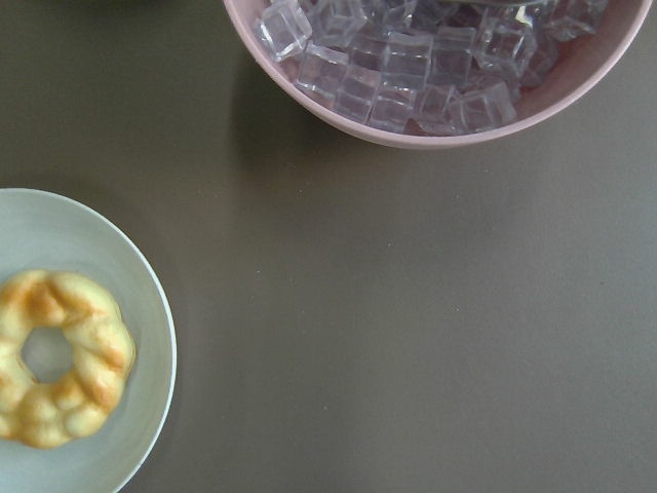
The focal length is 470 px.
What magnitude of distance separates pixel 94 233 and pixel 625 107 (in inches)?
13.43

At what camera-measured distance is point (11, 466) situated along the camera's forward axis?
301 mm

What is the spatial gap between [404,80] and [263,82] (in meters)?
0.10

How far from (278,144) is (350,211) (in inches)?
2.47

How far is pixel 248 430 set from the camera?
0.972ft

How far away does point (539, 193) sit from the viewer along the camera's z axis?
294 millimetres

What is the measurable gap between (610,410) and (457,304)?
111 mm

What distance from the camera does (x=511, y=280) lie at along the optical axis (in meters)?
0.29

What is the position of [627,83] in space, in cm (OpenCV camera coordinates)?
(18.6, -10.0, 29.5)

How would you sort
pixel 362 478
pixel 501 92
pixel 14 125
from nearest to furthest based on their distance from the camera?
1. pixel 501 92
2. pixel 362 478
3. pixel 14 125

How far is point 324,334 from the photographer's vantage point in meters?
0.30

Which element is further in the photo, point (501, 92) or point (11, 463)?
point (11, 463)

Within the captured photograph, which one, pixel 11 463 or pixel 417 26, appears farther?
pixel 11 463

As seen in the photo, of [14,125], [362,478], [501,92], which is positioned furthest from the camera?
[14,125]

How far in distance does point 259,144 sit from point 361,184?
7.0 cm

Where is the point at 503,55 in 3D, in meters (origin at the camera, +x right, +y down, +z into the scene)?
(0.088, -0.096, 0.242)

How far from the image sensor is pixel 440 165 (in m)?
0.30

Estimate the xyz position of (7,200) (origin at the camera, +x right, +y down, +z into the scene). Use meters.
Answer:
(-0.202, -0.028, 0.297)

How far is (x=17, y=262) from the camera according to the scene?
12.18 inches

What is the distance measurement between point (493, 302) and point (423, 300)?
0.140 ft

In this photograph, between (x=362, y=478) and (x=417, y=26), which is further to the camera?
(x=362, y=478)

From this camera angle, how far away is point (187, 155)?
1.002 ft

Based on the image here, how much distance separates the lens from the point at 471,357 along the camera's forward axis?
0.29 meters
